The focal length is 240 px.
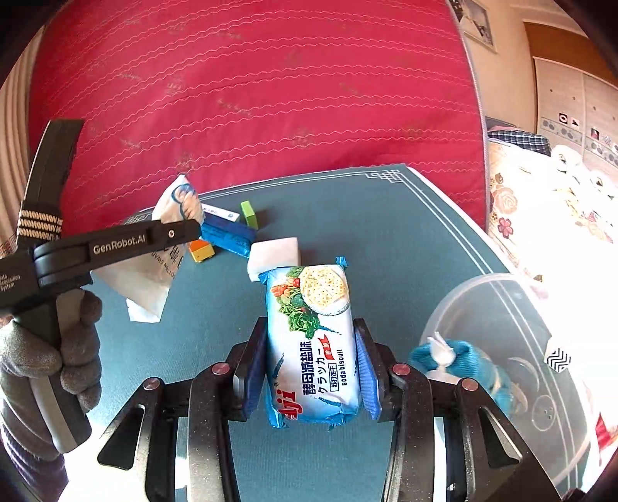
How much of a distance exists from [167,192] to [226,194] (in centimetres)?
35.1

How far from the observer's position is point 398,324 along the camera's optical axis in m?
0.213

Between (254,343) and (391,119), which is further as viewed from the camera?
(391,119)

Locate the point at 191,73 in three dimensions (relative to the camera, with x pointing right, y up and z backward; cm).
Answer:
(-30.4, 48.5, -41.3)

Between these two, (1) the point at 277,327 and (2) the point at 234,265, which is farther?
(2) the point at 234,265

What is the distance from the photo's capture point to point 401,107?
52.0 cm

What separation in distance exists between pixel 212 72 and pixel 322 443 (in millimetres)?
727

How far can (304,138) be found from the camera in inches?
21.36

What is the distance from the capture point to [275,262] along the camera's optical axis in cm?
27.2

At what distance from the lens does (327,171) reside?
538 mm

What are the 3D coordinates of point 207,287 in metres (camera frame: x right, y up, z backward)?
(-0.131, -0.033, -0.288)

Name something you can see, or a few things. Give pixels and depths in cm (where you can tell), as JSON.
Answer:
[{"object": "clear plastic tub", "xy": [482, 293]}, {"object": "soda-biscuit packet", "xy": [313, 343], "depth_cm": 10.0}]

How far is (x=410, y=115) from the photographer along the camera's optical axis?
0.529 m

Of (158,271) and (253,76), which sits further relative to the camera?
(253,76)

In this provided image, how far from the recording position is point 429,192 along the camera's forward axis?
41.5cm

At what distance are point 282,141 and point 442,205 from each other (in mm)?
404

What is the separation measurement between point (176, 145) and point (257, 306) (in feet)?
1.728

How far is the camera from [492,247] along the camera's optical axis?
27.4 cm
